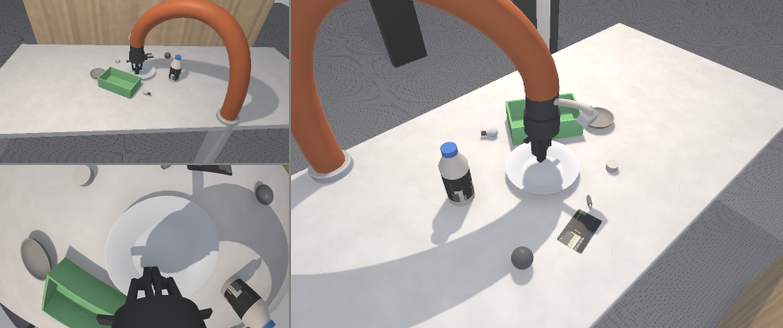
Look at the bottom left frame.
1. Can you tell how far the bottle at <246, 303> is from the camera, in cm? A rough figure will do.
14cm.
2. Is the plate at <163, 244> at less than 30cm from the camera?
Yes.
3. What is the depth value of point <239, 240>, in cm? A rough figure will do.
18cm.
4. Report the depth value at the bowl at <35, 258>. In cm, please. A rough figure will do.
16cm.
